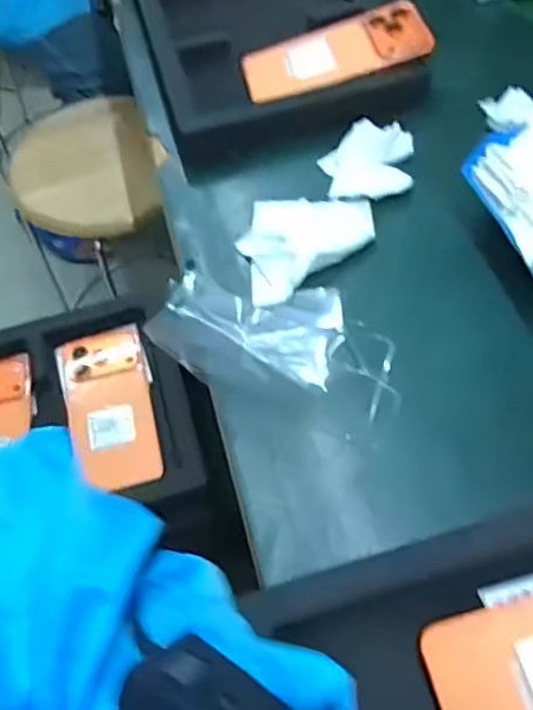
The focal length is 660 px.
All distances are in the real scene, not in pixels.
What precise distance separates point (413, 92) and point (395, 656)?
1.427 ft

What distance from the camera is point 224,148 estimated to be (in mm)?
558

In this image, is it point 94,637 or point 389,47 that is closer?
point 94,637

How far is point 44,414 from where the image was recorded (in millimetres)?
625

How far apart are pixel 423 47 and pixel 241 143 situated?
175 millimetres

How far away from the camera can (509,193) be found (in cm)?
43.5

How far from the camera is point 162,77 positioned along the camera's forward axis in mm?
590

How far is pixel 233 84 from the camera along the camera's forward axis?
0.578m

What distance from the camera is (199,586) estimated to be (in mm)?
278

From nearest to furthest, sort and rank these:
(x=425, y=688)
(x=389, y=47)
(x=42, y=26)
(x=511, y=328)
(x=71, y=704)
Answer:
(x=71, y=704) < (x=425, y=688) < (x=511, y=328) < (x=389, y=47) < (x=42, y=26)

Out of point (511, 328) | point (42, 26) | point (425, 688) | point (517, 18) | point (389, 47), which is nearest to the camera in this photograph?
point (425, 688)

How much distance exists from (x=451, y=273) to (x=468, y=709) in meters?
0.286

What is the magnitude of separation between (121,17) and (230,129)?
246 millimetres

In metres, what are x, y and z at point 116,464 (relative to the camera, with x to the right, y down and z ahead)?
(-0.128, 0.093, 0.572)

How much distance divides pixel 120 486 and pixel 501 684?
338mm

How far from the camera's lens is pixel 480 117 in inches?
21.22

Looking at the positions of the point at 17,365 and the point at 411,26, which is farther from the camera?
the point at 17,365

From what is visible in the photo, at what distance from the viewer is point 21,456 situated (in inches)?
11.98

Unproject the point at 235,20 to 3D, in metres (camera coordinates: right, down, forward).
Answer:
(-0.031, -0.326, 0.629)

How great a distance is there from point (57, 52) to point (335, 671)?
1188 mm

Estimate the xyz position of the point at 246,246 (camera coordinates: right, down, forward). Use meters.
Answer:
(-0.015, -0.082, 0.494)

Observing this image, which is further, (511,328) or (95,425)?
(95,425)

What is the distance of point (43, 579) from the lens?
24.0 cm
